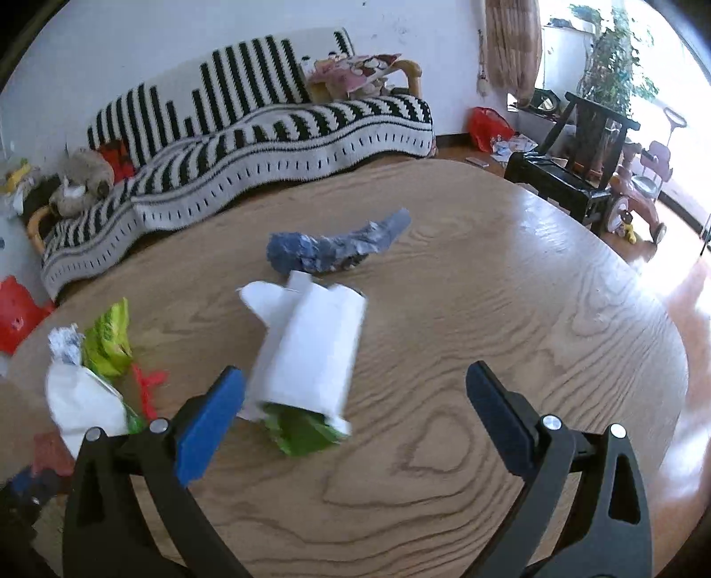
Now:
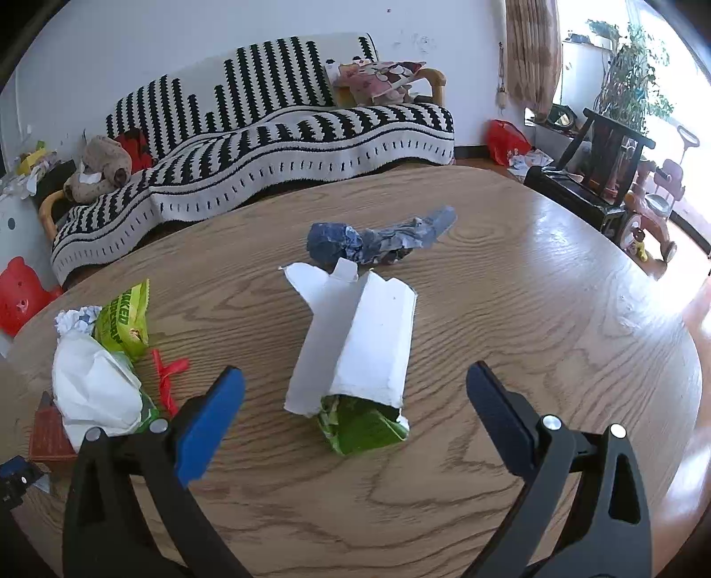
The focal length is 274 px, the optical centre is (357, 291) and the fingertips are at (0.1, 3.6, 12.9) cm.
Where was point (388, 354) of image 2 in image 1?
[322, 364]
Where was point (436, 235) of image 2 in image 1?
[391, 238]
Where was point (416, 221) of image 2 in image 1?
[370, 226]
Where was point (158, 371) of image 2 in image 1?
[139, 384]
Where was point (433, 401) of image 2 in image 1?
[382, 407]
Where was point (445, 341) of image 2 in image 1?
[397, 346]
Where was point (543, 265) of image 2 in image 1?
[510, 261]
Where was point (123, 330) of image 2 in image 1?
[108, 345]
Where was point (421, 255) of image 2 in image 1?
[379, 259]
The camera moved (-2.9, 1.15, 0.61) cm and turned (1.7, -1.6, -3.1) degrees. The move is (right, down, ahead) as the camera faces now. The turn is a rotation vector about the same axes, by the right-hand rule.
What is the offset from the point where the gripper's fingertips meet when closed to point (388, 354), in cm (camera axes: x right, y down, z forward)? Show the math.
Same point in image 1: (322, 364)
Lens distortion: small
Corrected for the turn = (322, 364) rotated by (-1.7, 1.6, 3.1) degrees = (325, 371)
Shift in x = 325 − 388 = -63 px
Pixels from centre = 325 − 357 = -32 px
Depth = (focal length × move right − pixels from centre × move ahead) ÷ shift = (274 × (-2.9) − (-32) × 0.61) ÷ (-63) = (-794.6 − (-19.52)) ÷ (-63) = -775.08 ÷ (-63) = 12.3 cm
Right of the camera = (x − centre x) × depth ÷ focal length = (388 − 357) × 12.3 ÷ 274 = 1.4 cm
Down from the camera = (y − centre y) × depth ÷ focal length = (354 − 291) × 12.3 ÷ 274 = 2.8 cm
Offset = (right, down, depth) − fingertips = (1.4, 2.8, 12.3) − (0.1, 3.6, 12.9) = (1.3, -0.8, -0.6) cm
Would the fingertips close on that exact spot? yes
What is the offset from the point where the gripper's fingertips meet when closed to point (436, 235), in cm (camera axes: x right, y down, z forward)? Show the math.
Same point in image 1: (391, 238)
Lens distortion: too large to triangulate
Depth ≈ 21.7 cm
Right of the camera ≈ 6.6 cm
Down from the camera ≈ -4.7 cm
Offset = (right, down, depth) − fingertips = (6.6, -4.7, 21.7) − (0.1, 3.6, 12.9) = (6.5, -8.3, 8.8) cm
Would the fingertips close on that exact spot? no
